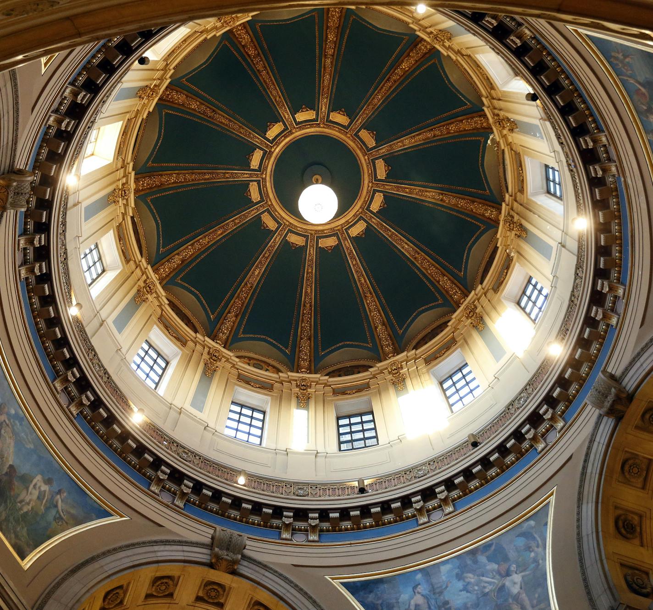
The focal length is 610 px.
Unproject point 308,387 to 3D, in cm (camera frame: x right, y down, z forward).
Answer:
(-71, 329, 2448)

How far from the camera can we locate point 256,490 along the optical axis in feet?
57.7

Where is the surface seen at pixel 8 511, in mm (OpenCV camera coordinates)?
(-6587, 4274, 12664)

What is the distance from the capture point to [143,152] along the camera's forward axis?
2462 centimetres

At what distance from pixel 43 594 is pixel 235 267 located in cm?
1848

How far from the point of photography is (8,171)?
11812 mm

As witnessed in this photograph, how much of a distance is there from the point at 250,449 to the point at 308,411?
3869 mm

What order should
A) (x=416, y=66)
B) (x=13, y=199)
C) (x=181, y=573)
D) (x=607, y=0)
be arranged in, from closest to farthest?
1. (x=607, y=0)
2. (x=13, y=199)
3. (x=181, y=573)
4. (x=416, y=66)

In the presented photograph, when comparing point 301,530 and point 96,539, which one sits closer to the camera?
point 96,539

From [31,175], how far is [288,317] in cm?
1732

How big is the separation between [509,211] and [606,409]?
37.7 feet

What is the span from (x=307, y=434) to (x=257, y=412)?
2.27 m

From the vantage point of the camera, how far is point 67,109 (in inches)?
508

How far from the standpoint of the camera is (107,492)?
48.4 feet

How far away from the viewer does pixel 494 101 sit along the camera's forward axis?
22.2 metres

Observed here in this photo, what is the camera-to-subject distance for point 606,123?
1288cm

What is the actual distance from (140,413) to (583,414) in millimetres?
11811

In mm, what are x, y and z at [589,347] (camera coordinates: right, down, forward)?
(6603, 1059, 15352)

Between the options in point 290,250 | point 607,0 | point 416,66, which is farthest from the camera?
point 290,250

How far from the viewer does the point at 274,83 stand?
89.9 ft

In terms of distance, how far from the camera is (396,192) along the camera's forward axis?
2959 centimetres

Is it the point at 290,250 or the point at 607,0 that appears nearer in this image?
the point at 607,0
